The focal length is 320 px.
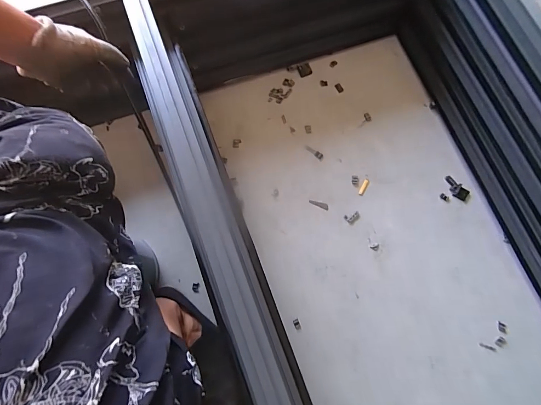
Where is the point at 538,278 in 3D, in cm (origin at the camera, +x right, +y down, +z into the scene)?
(53.0, 15.1, 62.8)

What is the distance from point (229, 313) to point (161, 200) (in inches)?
11.90

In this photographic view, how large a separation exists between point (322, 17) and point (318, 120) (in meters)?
0.21

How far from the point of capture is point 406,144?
692 mm

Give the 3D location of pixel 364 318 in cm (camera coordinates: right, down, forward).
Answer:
(18.2, 22.4, 61.3)

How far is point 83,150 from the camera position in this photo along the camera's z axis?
29.5cm

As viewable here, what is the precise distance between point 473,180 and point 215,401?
66.7cm

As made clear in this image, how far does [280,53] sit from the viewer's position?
2.323 feet

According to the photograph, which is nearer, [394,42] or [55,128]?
[55,128]

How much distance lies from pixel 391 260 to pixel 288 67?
18.94 inches

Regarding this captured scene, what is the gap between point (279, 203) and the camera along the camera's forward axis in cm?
65.8

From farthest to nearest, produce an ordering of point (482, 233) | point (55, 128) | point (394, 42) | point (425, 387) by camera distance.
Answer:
point (394, 42)
point (482, 233)
point (425, 387)
point (55, 128)

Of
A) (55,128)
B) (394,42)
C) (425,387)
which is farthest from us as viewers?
(394,42)

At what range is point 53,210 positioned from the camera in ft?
0.87

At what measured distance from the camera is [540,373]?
23.11 inches

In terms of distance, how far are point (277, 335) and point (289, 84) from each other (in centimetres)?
53.4

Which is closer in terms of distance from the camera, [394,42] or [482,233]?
[482,233]

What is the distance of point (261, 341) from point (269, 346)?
14 mm

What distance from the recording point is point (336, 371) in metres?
0.59

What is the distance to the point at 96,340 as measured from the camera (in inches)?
8.30

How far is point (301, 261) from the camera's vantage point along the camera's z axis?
0.63 metres

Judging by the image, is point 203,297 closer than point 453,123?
Yes

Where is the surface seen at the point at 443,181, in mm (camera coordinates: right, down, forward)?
(371, -45, 680)
